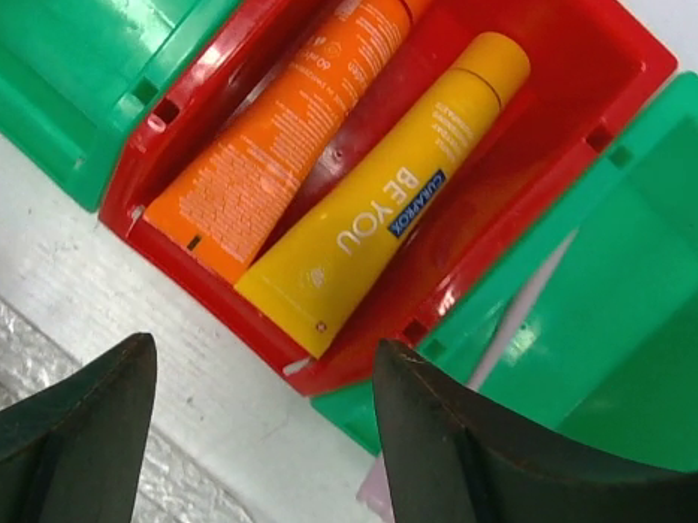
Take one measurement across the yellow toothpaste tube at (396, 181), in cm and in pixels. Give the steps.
Physical size ≈ 14.7 cm
Endpoints: (275, 323), (515, 43)
Size in pixels = √((515 − 275)² + (323 − 43)²) = 369 px
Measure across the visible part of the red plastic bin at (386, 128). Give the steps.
Physical size ≈ 11.9 cm
Endpoints: (243, 3), (513, 239)
Size in pixels = √((513 − 243)² + (239 − 3)²) = 359 px
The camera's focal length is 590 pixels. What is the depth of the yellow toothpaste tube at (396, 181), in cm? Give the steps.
Distance from the camera = focal length × physical size / size in pixels = 590 × 14.7 / 369 = 23.5 cm
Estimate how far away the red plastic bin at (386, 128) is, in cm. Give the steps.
Distance from the camera = focal length × physical size / size in pixels = 590 × 11.9 / 359 = 19.6 cm
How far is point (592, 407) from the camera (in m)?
0.284
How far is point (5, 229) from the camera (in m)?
0.278
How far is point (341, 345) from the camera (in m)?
0.239
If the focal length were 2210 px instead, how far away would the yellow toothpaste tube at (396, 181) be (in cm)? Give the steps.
Distance from the camera = focal length × physical size / size in pixels = 2210 × 14.7 / 369 = 88.0 cm
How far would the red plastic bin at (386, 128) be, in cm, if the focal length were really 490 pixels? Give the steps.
Distance from the camera = focal length × physical size / size in pixels = 490 × 11.9 / 359 = 16.2 cm
